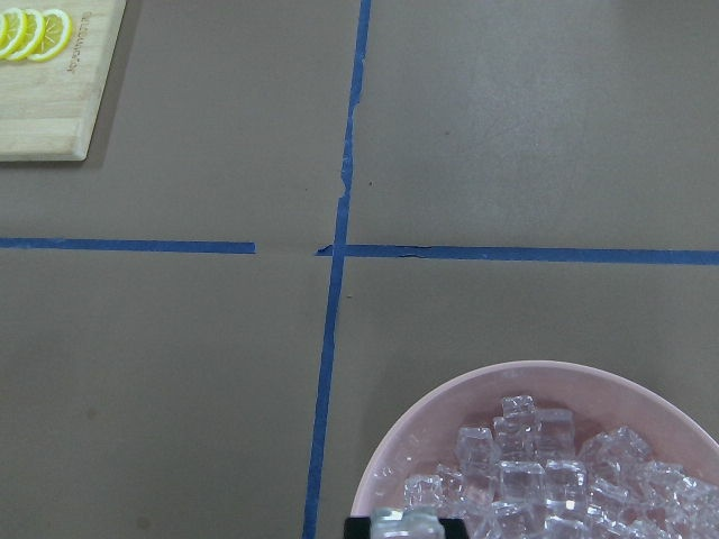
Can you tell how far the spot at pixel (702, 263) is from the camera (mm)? 363
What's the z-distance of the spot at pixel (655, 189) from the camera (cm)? 38
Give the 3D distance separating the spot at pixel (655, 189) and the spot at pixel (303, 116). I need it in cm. 29
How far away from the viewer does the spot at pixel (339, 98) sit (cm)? 46
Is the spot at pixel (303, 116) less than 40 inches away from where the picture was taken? yep
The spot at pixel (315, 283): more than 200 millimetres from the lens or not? yep
